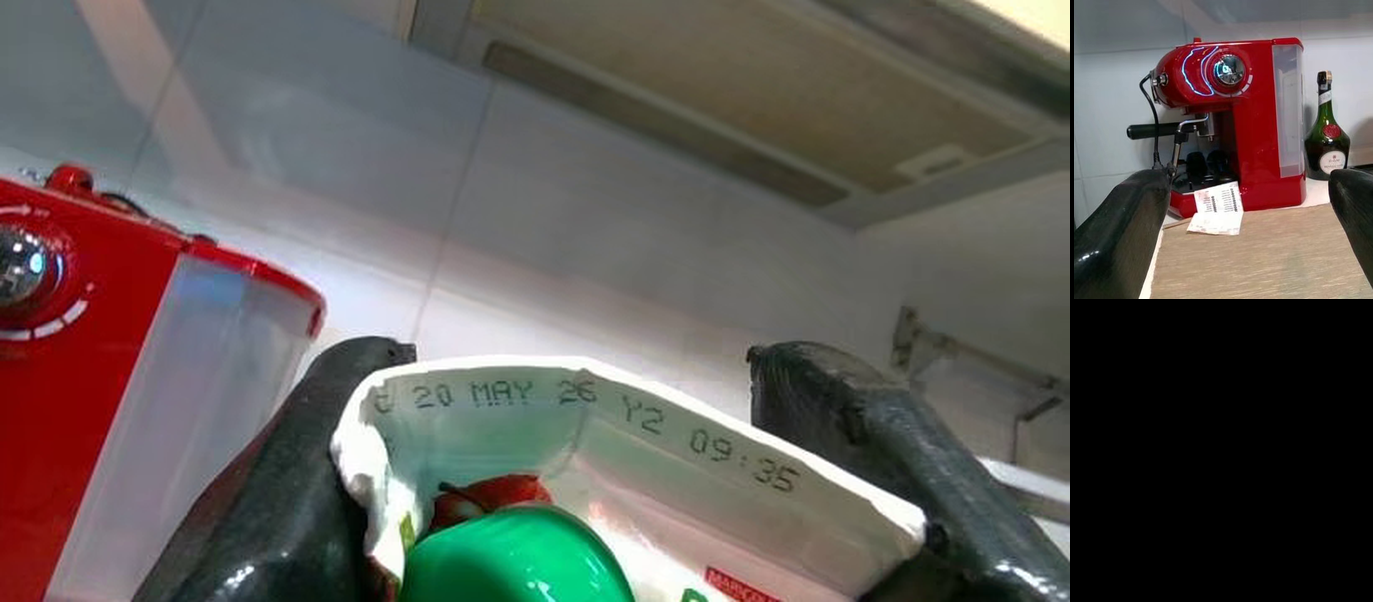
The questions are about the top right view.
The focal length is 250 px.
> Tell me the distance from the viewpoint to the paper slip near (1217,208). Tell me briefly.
That's 39.8 cm.
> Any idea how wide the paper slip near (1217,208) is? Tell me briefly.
I'd estimate 7.5 cm.
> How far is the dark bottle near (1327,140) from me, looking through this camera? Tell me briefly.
54.0 cm from the camera.
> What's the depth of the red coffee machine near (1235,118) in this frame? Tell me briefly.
40.4 cm from the camera.
